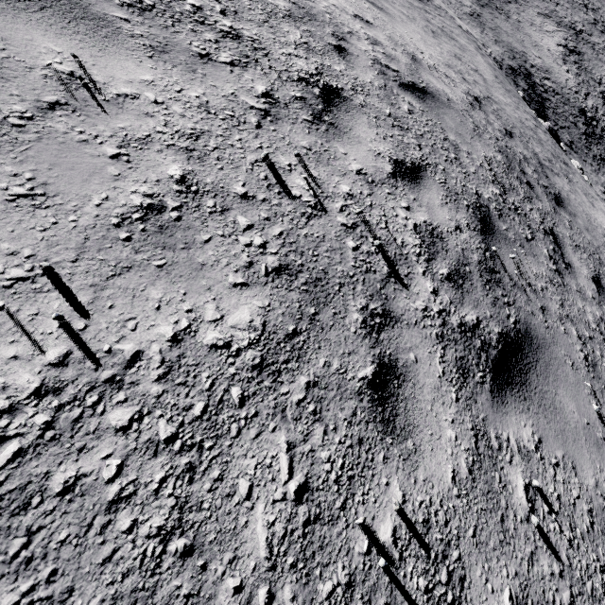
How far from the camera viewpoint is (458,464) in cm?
161

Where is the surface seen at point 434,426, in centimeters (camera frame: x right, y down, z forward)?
(72, 68, 165)

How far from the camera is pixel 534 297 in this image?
124 inches

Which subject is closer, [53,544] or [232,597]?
[53,544]

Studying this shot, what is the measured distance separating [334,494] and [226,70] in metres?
2.83

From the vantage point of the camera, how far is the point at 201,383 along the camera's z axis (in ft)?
3.84

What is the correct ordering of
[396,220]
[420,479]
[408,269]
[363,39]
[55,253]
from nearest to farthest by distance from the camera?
[55,253] < [420,479] < [408,269] < [396,220] < [363,39]

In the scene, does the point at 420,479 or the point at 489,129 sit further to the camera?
the point at 489,129

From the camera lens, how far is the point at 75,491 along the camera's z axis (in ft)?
2.86

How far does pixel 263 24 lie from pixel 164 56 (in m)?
1.61

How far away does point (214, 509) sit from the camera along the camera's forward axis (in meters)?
1.01

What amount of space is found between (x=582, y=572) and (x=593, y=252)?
598cm

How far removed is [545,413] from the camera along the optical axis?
7.34ft

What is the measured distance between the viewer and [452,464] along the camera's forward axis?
1591 mm

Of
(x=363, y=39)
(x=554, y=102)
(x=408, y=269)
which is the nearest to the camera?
(x=408, y=269)

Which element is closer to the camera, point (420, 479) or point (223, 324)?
point (223, 324)

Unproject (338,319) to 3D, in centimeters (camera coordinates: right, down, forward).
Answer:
(20, 10, 167)

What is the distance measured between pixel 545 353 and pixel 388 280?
1822 mm

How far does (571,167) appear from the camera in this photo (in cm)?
1059

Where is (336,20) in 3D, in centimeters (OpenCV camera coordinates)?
(47, -396, 425)

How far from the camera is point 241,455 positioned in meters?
1.13

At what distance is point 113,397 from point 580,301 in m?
5.13

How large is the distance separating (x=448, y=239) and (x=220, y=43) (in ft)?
8.26
